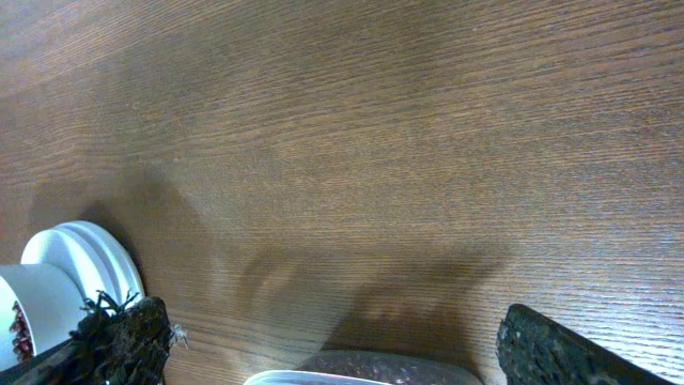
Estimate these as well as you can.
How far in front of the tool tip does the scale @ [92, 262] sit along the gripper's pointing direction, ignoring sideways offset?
Close to 0.174 m.
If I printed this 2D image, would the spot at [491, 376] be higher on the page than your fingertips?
No.
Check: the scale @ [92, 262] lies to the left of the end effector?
yes
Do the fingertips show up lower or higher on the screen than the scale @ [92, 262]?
In the picture, the fingertips appear lower than the scale @ [92, 262].
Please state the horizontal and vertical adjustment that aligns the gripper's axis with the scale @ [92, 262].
Move 0.216 m left and 0.110 m down.
